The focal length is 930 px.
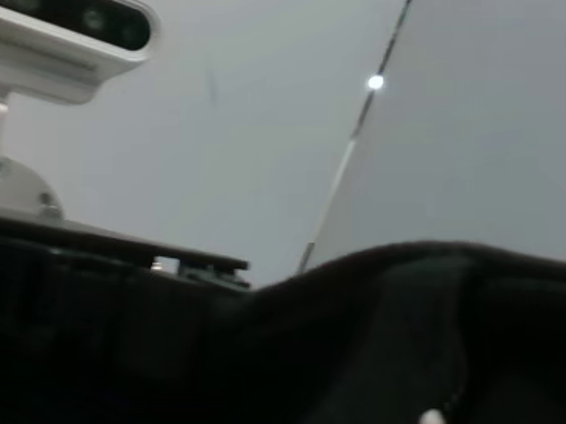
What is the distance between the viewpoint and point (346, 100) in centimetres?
90.5

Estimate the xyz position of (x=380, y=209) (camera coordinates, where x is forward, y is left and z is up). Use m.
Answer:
(0.862, -0.091, 0.002)

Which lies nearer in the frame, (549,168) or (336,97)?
(549,168)

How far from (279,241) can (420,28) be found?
25.6 centimetres

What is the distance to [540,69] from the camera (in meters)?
0.786

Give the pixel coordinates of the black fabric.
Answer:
(543, 369)

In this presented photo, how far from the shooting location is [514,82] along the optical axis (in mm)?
802

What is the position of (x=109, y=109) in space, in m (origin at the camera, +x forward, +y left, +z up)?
(0.804, 0.147, 0.088)

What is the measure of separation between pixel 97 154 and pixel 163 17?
13.2 centimetres

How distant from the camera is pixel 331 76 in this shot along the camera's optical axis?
896 millimetres

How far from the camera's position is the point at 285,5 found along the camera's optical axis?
34.13 inches

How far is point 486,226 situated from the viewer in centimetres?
76.6

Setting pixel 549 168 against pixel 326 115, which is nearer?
pixel 549 168

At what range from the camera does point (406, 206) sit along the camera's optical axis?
0.840 m

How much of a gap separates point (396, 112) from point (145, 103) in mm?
243

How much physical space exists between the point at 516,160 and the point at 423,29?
0.207 meters

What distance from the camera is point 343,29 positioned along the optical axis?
2.941 feet

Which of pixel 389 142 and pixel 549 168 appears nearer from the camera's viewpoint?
pixel 549 168
